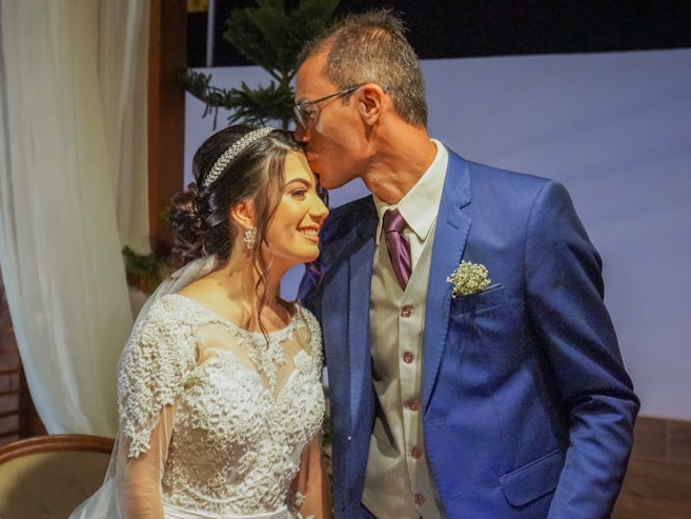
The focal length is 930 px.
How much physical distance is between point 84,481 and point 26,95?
1330 mm

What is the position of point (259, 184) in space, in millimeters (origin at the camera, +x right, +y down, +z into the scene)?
(-172, -149, 1838)

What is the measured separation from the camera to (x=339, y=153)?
1.81m

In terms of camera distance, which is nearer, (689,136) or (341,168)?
(341,168)

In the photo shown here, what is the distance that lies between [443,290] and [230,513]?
0.64 metres

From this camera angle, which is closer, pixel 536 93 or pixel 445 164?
pixel 445 164

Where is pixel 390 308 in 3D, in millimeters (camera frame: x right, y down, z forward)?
(88, 97, 1824)

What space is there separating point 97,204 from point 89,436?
983 mm

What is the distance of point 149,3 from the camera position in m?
3.52

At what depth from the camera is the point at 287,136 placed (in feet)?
6.23

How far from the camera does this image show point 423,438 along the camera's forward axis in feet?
5.81

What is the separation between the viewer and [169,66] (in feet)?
12.0

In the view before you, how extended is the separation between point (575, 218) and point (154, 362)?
2.72 ft

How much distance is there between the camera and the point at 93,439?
8.20ft

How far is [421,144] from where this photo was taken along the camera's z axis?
5.99 feet

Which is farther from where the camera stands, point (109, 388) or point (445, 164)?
point (109, 388)

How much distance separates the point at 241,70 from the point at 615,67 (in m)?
1.51

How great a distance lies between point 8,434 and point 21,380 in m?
0.54

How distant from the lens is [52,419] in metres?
3.30

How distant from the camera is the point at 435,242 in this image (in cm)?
176

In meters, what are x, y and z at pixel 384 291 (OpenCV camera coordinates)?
(0.08, 0.06, 1.83)
